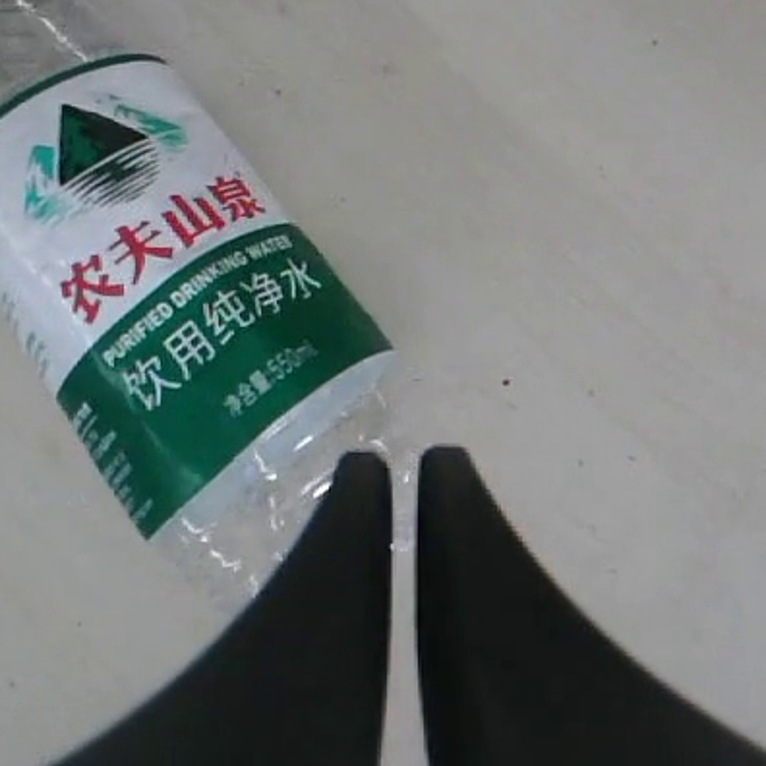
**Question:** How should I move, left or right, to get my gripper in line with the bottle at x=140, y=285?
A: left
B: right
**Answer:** A

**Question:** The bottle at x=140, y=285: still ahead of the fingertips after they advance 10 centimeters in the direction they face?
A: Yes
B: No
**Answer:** B

